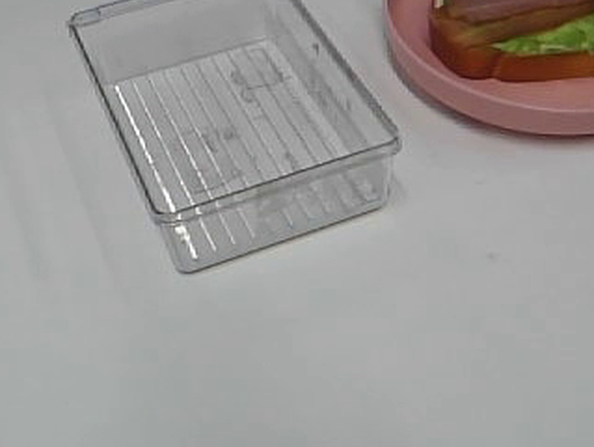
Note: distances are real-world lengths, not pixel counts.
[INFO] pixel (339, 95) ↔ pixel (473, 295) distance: 14.7 centimeters
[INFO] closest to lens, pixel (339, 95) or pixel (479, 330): pixel (479, 330)
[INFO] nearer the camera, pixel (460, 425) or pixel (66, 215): pixel (460, 425)
